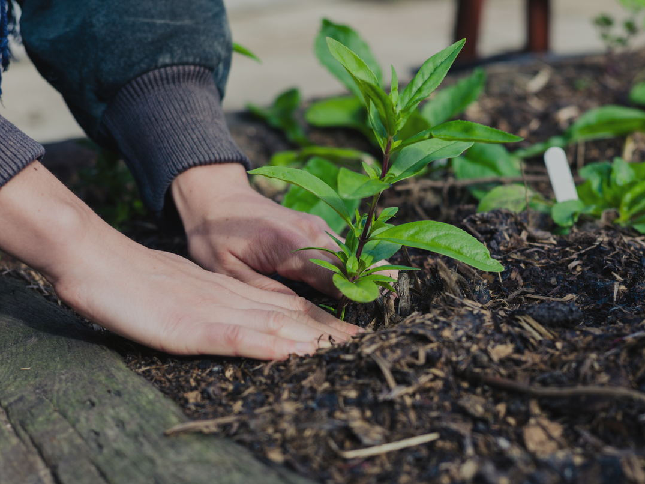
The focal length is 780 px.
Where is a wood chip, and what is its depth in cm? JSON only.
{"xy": [384, 447], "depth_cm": 36.0}
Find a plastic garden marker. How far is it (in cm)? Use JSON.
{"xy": [560, 175], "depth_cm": 60.5}
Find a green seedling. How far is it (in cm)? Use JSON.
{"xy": [389, 172], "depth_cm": 40.9}
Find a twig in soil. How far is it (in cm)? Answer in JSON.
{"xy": [576, 391], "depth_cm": 36.1}
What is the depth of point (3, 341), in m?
0.458
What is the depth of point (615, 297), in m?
0.460
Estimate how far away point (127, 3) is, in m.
0.579
